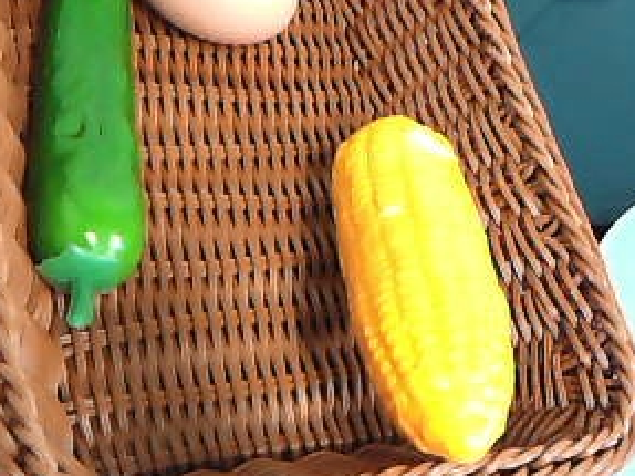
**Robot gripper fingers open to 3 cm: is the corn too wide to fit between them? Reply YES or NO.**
YES

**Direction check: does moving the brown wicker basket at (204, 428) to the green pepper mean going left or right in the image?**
Left

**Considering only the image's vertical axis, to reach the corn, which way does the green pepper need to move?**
Down

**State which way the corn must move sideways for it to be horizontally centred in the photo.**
Left

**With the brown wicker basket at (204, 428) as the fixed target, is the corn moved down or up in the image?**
Down

